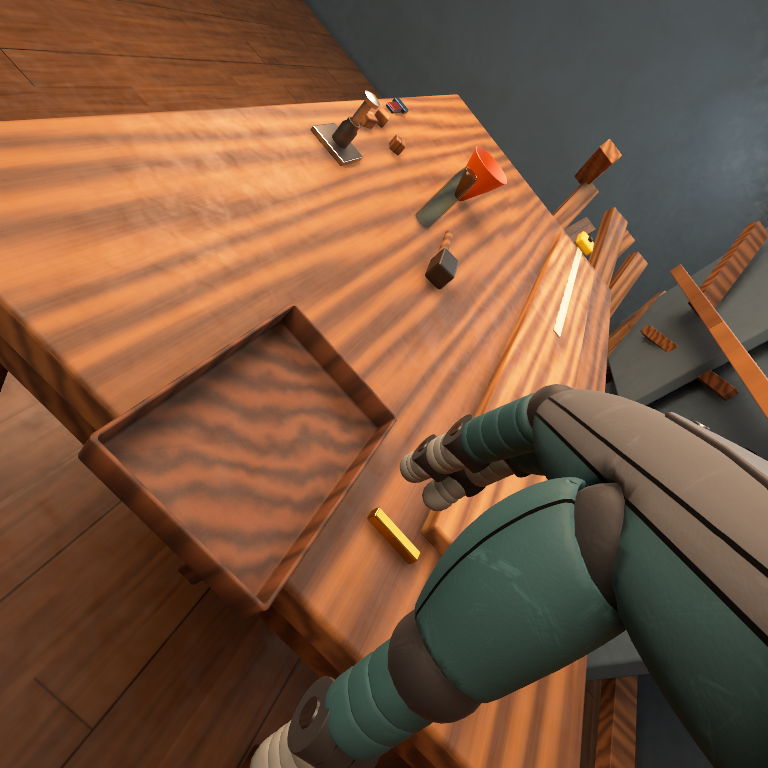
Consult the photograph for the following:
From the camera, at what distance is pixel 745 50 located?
2.635 meters

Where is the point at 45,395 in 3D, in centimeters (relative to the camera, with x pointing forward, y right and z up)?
(51.0, -35.2, -1.2)

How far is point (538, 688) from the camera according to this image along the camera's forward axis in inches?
24.73

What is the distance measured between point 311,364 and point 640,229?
3.308 metres

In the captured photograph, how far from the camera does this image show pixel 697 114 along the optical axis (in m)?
2.840

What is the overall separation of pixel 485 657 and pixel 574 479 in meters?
0.031

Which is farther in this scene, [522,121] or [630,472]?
[522,121]

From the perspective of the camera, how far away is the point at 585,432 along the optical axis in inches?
3.48

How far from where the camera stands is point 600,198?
10.618ft

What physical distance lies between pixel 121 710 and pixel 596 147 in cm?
355.6

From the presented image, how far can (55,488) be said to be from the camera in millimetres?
1016

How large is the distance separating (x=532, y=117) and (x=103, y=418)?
3453 millimetres

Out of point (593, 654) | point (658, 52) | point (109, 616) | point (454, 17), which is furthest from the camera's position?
point (454, 17)

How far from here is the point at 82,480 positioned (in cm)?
105.6

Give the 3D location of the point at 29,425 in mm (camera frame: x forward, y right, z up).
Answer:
(1040, -752, -88)

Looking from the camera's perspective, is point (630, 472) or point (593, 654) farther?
point (593, 654)

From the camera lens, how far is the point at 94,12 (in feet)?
6.013

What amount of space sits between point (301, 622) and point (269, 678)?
779 mm

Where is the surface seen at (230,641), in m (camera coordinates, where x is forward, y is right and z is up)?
(1.097, -0.344, -0.577)

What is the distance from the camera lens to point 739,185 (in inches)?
115.03

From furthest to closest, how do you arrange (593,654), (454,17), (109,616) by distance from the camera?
(454,17) → (593,654) → (109,616)

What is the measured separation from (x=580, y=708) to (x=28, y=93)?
2015 mm

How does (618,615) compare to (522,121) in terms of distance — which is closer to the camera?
(618,615)
